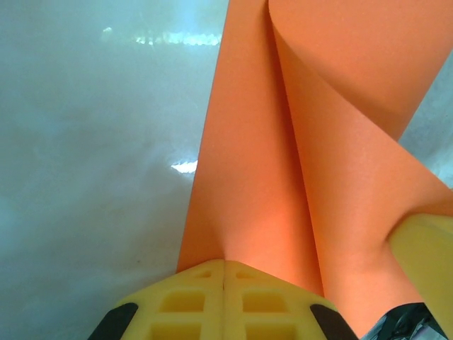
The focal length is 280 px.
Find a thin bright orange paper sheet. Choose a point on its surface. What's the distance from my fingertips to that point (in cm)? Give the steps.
Where the fingertips would meet: at (224, 274), depth ≈ 9.4 cm
Thin bright orange paper sheet: at (306, 183), depth ≈ 8.5 cm
Forward = object depth - fingertip depth = 8.5 - 9.4 = -0.9 cm
Right of the fingertips ≈ 2.5 cm
Down from the fingertips ≈ -3.1 cm
Straight-line distance = sqrt(forward^2 + right^2 + down^2) = sqrt((-0.9)^2 + 2.5^2 + (-3.1)^2) = 4.1 cm
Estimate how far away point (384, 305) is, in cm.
10.8
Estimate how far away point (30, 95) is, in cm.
4.6
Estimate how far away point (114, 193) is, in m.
0.06
